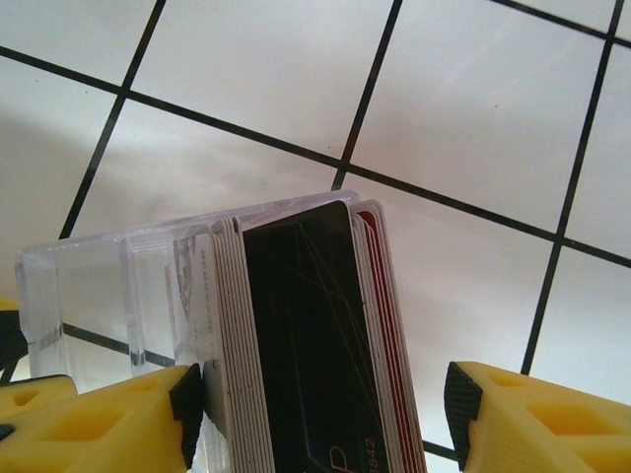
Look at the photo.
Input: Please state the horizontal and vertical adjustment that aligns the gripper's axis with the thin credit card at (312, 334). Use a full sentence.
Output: The in-plane displacement between the gripper axis and the thin credit card at (312, 334) amounts to 3 mm to the left and 14 mm up.
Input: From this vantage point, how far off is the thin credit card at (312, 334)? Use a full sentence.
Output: As far as I can tell, the thin credit card at (312, 334) is 88 mm from the camera.
